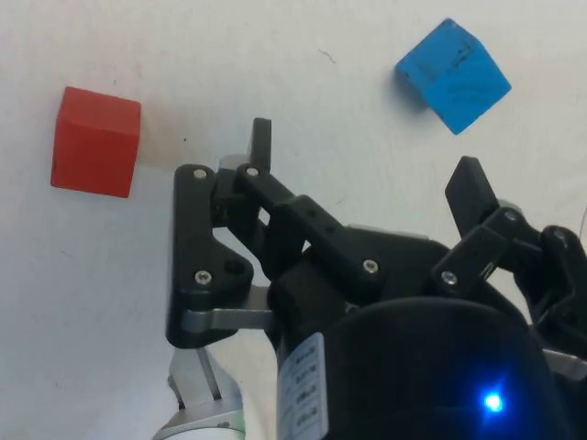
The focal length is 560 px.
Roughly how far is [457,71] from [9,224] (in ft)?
1.13

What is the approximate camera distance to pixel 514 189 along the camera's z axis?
0.51m

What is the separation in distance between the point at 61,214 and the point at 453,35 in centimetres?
31.5

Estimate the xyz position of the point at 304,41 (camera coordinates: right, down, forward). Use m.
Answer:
(0.006, -0.131, 0.390)

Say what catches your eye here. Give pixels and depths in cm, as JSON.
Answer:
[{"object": "red cube", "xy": [95, 141], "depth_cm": 35.0}, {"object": "blue cube", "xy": [452, 75], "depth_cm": 37.1}]

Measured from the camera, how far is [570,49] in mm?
436

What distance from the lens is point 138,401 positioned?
57.9 cm

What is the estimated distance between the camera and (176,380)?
1.880ft

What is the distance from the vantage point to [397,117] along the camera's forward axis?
17.36 inches

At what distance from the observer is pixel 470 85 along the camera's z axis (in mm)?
377

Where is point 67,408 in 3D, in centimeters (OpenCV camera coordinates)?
(-22.9, 17.9, 56.5)

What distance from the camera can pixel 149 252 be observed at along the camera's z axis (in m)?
0.47

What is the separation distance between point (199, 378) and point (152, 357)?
0.06m

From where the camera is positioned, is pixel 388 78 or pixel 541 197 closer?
pixel 388 78

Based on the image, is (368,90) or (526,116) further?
(526,116)

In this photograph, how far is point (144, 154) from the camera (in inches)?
16.38

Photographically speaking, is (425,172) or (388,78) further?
(425,172)

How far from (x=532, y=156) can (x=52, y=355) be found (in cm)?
46.7
